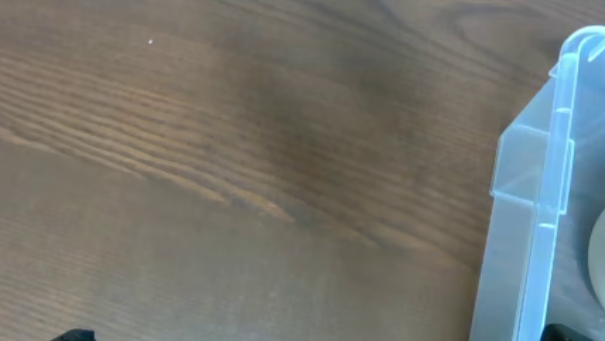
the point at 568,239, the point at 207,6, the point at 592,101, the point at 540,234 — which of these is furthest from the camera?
the point at 207,6

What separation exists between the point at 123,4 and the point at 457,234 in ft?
1.26

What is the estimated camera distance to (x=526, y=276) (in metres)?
0.26

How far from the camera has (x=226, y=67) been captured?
0.44 metres

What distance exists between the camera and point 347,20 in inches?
18.36

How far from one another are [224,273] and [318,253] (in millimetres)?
81

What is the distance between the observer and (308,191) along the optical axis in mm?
407

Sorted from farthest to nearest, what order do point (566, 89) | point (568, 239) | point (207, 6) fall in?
point (207, 6), point (568, 239), point (566, 89)

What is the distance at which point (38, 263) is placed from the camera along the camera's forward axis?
37.0 centimetres

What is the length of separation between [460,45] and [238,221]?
0.28 m

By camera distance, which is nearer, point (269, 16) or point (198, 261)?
point (198, 261)

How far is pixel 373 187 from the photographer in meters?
0.41

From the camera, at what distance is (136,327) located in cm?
36.1

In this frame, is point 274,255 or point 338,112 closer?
point 274,255

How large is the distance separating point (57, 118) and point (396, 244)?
1.051 feet

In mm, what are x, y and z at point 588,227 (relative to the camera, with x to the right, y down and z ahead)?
(260, 51, 409)

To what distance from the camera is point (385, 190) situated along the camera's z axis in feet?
1.35

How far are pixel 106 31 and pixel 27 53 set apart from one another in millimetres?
73

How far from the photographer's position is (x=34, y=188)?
1.277 ft

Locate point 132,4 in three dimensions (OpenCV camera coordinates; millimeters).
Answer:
(-166, -161, 454)

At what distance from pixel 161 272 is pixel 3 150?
6.95 inches

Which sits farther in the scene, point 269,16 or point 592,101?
point 269,16

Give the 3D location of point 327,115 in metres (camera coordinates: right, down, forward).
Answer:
(0.023, -0.051, 0.432)
